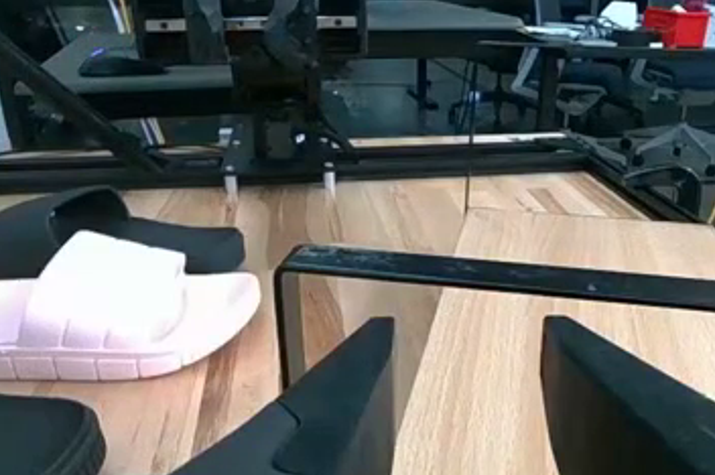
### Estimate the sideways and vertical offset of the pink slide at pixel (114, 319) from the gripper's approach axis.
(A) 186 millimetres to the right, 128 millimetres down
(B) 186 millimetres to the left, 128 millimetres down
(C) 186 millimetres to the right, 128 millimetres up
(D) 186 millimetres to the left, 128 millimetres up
(B) 186 millimetres to the left, 128 millimetres down

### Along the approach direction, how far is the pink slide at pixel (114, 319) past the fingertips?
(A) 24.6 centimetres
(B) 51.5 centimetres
(A) 24.6 centimetres

